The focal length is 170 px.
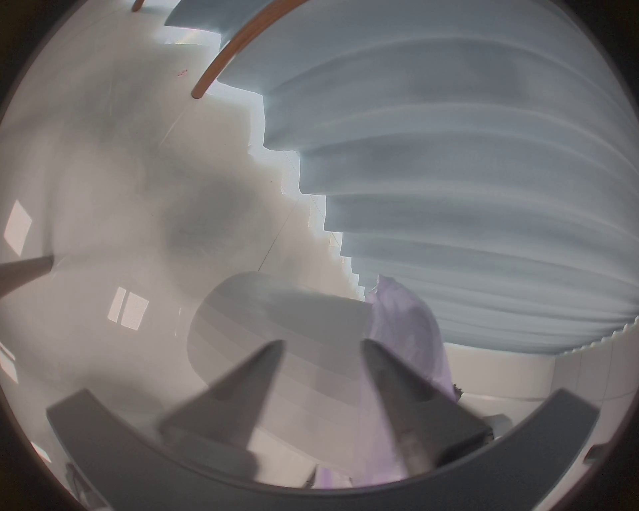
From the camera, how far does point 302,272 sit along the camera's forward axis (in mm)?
632

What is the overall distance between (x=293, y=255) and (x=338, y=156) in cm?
33.9

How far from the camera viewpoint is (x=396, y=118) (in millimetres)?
242

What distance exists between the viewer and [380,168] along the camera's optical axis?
35.6cm

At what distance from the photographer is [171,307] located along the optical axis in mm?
277

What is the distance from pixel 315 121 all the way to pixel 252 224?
0.934 ft

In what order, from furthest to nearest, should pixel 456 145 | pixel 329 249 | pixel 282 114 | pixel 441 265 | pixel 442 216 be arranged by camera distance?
pixel 329 249 > pixel 441 265 > pixel 442 216 > pixel 282 114 > pixel 456 145

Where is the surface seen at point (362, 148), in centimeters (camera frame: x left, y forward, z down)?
(-10.3, 36.7, -26.0)

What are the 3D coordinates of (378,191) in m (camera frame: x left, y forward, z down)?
(-0.144, 0.391, -0.156)

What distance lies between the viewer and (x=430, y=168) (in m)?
0.298

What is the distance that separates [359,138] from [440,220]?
0.321m

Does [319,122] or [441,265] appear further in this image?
[441,265]

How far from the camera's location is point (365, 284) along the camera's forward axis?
1095 millimetres

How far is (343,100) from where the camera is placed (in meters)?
0.246

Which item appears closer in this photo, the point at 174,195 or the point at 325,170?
the point at 174,195

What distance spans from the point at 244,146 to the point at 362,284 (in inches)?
39.28

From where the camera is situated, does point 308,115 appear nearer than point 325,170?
Yes

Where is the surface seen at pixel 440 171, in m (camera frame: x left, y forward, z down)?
(-0.250, 0.290, -0.176)

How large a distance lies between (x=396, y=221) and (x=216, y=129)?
54.5 cm

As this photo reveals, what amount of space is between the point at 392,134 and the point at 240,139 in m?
0.360

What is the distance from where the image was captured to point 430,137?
0.279 meters

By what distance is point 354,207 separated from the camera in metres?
0.576

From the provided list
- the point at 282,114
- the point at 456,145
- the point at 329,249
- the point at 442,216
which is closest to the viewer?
the point at 456,145
